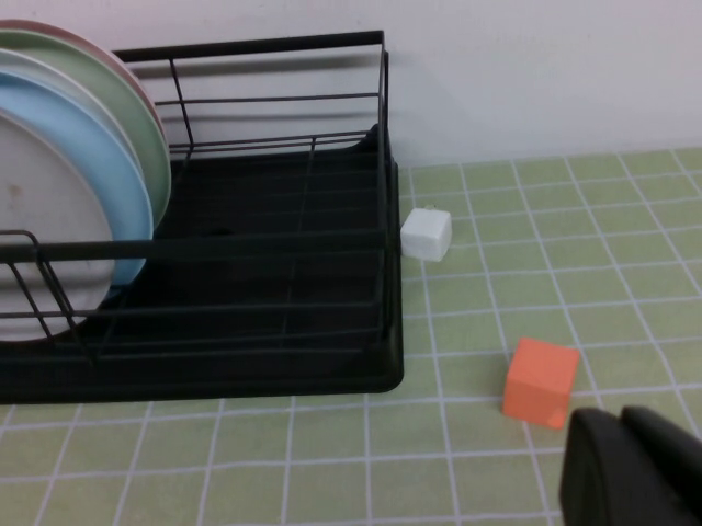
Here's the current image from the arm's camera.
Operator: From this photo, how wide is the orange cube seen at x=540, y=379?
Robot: 37 mm.
